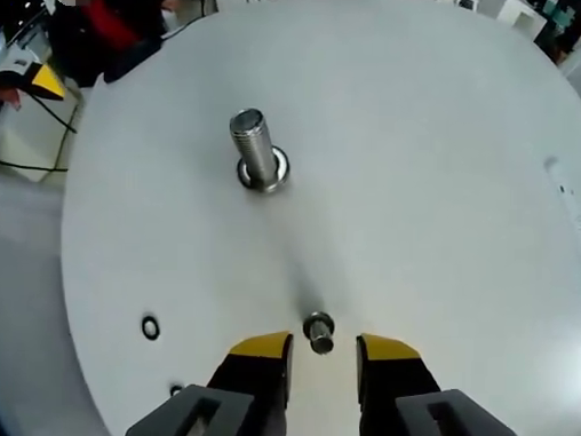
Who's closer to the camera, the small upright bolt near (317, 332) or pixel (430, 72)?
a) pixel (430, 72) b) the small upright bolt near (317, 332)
b

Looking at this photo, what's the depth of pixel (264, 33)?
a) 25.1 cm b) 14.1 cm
a

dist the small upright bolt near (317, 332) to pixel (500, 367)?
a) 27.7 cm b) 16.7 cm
b

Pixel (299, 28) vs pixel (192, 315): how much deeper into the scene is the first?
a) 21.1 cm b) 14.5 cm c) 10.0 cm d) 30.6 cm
c

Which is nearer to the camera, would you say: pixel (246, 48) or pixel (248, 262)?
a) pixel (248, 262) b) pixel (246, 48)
a

